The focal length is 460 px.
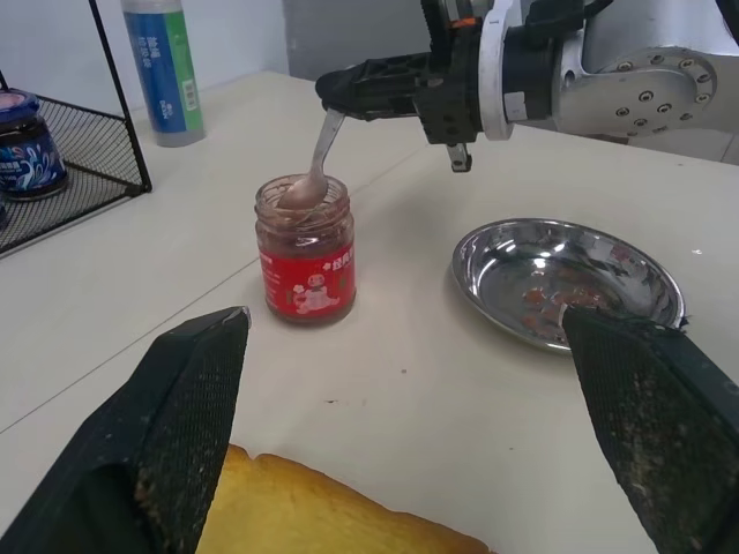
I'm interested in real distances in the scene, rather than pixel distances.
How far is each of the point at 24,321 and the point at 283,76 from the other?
611 mm

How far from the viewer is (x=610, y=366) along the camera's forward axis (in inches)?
3.25

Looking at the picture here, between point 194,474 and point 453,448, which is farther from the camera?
point 453,448

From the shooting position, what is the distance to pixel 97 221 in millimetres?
381

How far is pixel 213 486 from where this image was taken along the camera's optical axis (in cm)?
7.8

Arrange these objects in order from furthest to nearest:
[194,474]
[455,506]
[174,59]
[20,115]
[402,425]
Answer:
[174,59] > [20,115] > [402,425] > [455,506] > [194,474]

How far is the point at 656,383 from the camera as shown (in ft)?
0.229

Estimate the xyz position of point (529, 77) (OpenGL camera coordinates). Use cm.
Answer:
(7.5, 9.7, -21.4)

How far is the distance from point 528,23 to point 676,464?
0.201 meters

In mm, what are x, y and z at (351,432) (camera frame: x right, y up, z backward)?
(-9, -74, -222)

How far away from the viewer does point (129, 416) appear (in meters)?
0.061

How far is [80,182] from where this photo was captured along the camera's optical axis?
0.435m

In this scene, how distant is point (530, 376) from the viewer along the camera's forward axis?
0.826 feet

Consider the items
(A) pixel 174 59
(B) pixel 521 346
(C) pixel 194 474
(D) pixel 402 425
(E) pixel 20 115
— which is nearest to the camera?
(C) pixel 194 474

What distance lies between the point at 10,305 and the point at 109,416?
307mm

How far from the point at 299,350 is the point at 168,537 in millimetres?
204

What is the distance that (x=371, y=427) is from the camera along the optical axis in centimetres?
22.5

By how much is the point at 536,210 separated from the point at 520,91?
0.664 feet

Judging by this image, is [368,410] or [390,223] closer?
[368,410]

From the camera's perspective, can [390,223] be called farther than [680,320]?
Yes

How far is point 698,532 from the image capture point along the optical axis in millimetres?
63

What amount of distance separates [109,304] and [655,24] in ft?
1.092

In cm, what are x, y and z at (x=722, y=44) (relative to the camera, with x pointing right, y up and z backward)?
(14.2, 9.6, -18.1)
